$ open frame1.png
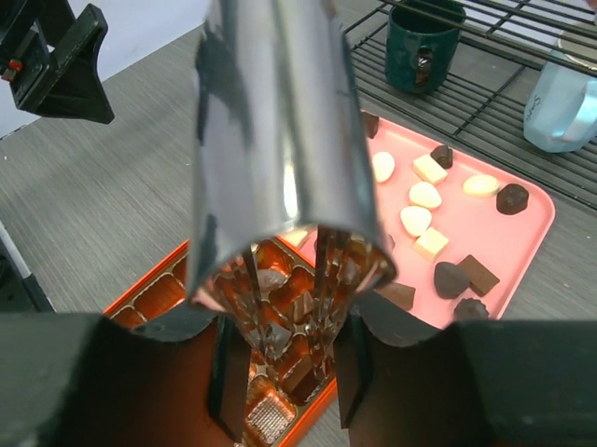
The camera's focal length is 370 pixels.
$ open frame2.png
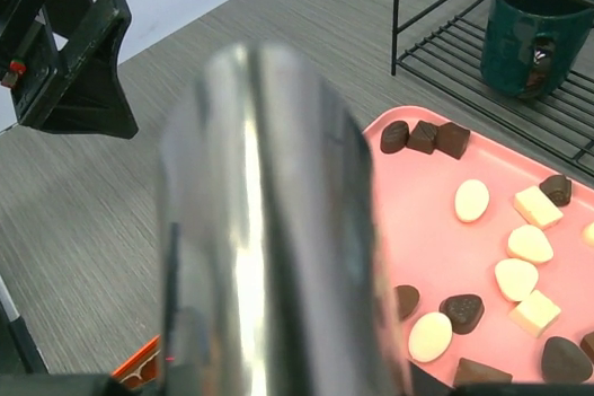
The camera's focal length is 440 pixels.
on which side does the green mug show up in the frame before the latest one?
right

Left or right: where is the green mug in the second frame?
right

